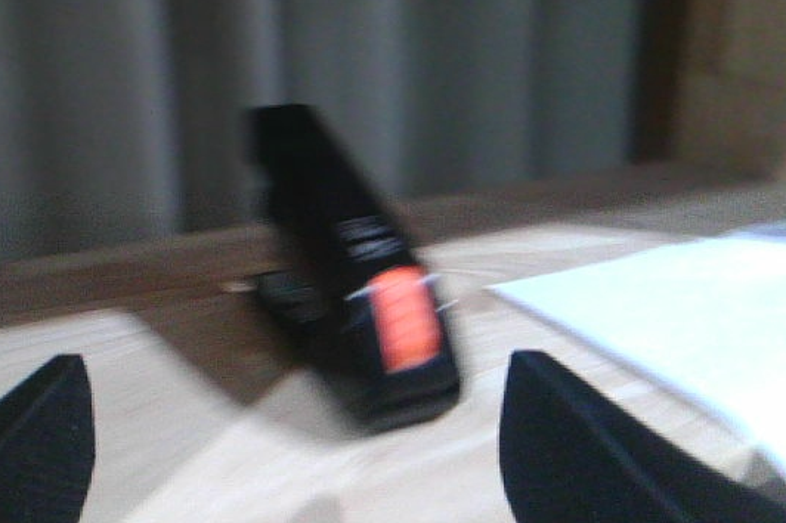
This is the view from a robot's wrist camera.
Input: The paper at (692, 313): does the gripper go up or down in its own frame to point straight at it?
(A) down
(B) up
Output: A
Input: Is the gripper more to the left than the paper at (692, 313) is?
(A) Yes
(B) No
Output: A
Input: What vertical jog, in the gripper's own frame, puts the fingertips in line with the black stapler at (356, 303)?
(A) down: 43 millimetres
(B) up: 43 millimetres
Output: A
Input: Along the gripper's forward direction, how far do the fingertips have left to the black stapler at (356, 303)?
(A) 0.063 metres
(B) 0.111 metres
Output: B
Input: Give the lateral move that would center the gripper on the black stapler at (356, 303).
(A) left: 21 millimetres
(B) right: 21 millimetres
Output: B
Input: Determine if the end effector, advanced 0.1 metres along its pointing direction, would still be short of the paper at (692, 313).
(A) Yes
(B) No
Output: A
